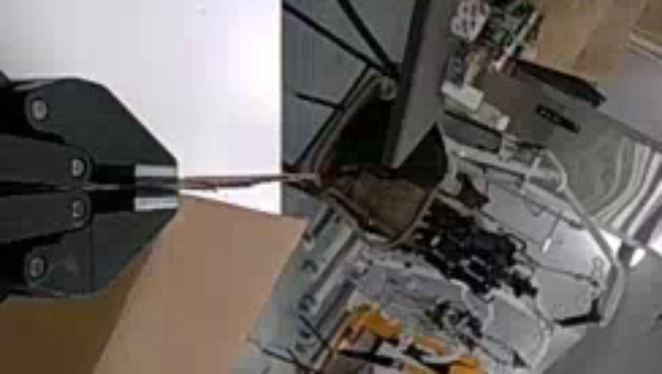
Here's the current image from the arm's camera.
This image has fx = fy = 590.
Depth to point (392, 275), please.
Answer: About 531 centimeters.
Point (299, 98) is how far from the camera?
Answer: Estimated at 264 centimeters.
How far away does point (571, 323) sit from the point where this was shot?
Answer: 314 centimeters, roughly.
Based on this photo, what's the distance between point (299, 98) and point (392, 275)?
Answer: About 300 centimeters apart.
